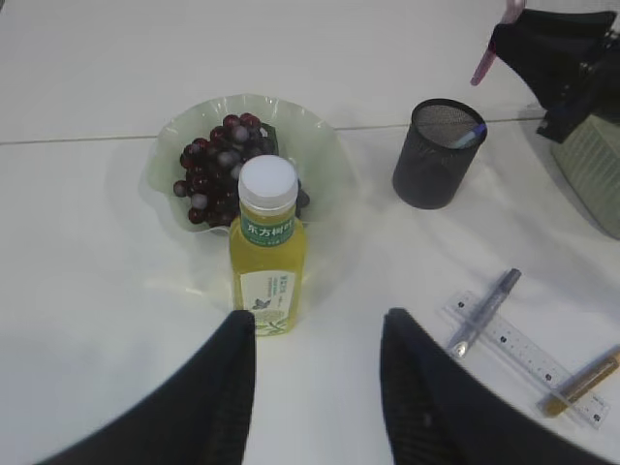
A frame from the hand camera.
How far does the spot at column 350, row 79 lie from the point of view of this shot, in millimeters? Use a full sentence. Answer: Seen from the camera, the spot at column 350, row 79 lies at a depth of 717 mm.
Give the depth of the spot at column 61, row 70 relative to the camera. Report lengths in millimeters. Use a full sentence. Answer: The camera sees the spot at column 61, row 70 at a depth of 672 mm.
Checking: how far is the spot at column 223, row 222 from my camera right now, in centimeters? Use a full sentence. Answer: Looking through the camera, the spot at column 223, row 222 is about 50.3 cm away.
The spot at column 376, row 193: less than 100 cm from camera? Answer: yes
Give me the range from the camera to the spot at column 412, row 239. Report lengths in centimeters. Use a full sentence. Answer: The estimated depth of the spot at column 412, row 239 from the camera is 55.1 cm.
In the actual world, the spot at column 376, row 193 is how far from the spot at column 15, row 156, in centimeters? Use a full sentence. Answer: The 3D distance between the spot at column 376, row 193 and the spot at column 15, row 156 comes to 43.5 cm.
